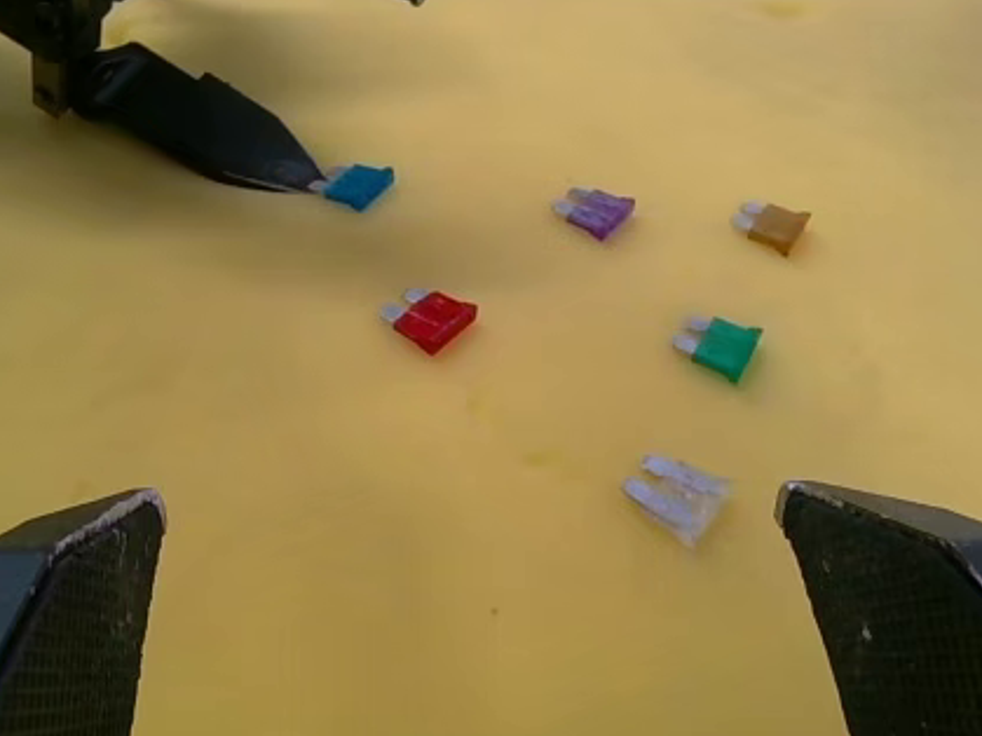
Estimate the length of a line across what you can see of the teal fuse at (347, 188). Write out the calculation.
Physical size ≈ 2.1 cm
Opposite edges: (312, 188), (390, 188)
Apparent size = 390 - 312 = 78 px
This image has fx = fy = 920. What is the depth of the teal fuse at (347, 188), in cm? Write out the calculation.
Depth = focal length · physical size / apparent size = 920 · 2.1 / 78 = 24.8 cm
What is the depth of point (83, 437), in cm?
18.4
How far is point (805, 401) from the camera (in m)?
0.210
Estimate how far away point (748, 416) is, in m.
0.206
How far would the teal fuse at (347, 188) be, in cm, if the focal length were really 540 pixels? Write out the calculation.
Depth = focal length · physical size / apparent size = 540 · 2.1 / 78 = 14.5 cm
